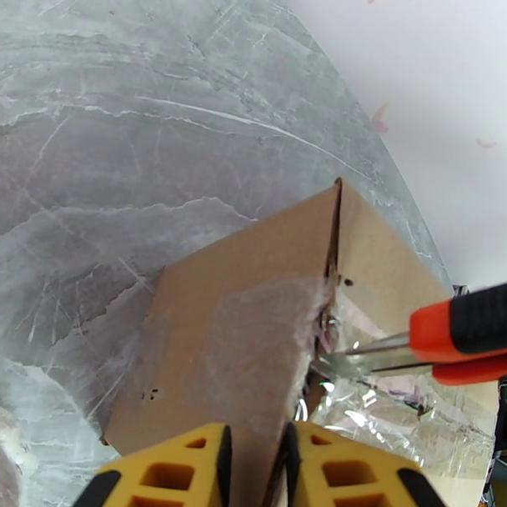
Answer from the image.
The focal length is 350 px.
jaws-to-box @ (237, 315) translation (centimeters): 1.1 left, then 0.7 up, then 4.8 forward
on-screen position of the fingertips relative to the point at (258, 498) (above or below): above
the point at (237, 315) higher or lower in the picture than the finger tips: higher
